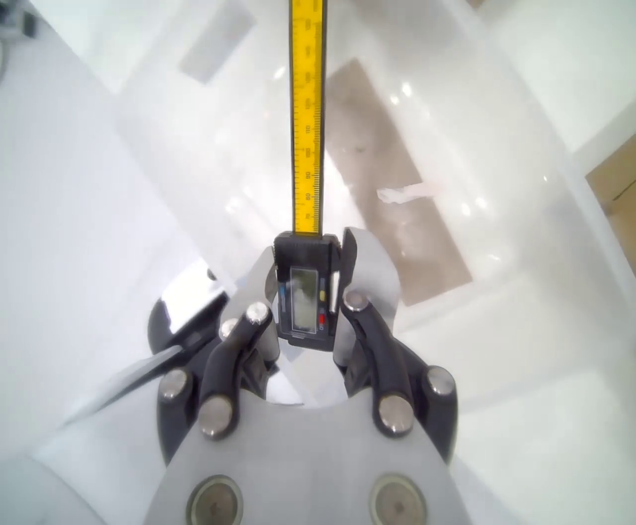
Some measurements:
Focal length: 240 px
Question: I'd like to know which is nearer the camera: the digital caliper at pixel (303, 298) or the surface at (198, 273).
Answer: The digital caliper at pixel (303, 298).

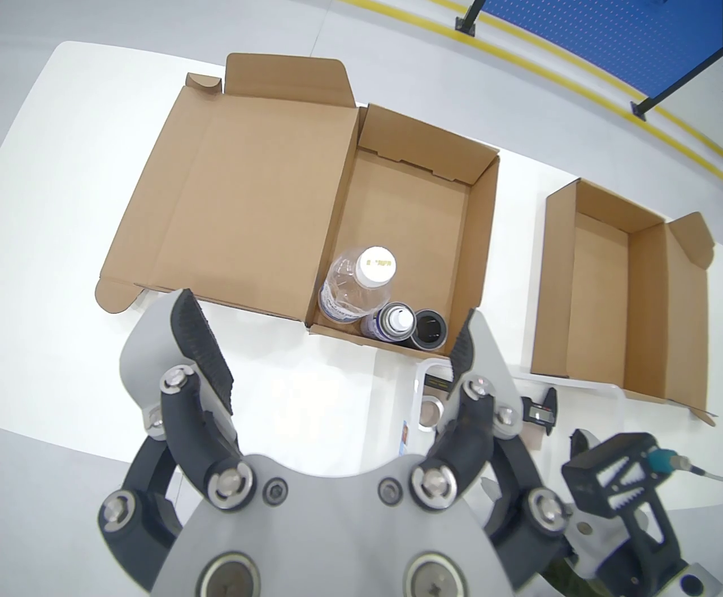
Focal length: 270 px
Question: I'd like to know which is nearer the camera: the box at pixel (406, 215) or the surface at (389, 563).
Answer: The surface at (389, 563).

